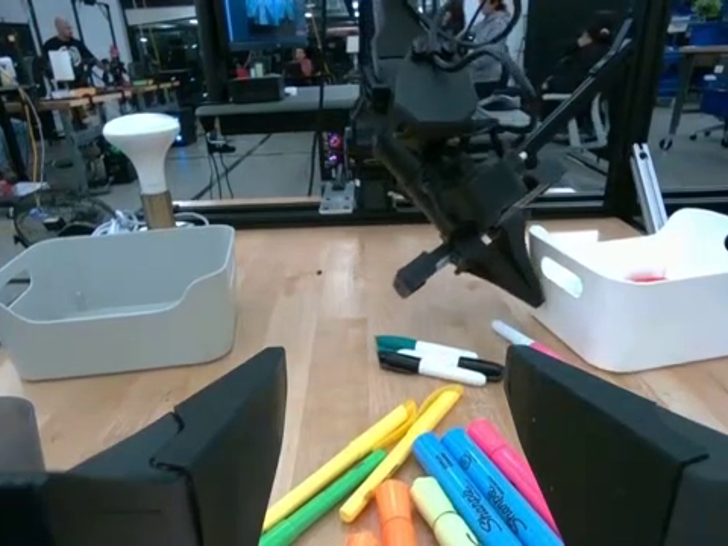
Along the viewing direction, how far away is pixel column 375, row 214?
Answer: I'd estimate 74.3 cm.
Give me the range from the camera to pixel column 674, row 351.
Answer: 39.0 cm, roughly.
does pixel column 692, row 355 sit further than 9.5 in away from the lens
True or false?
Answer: True.
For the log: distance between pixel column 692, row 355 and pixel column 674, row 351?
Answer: ~1.7 cm
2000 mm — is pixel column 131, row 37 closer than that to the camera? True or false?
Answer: False.
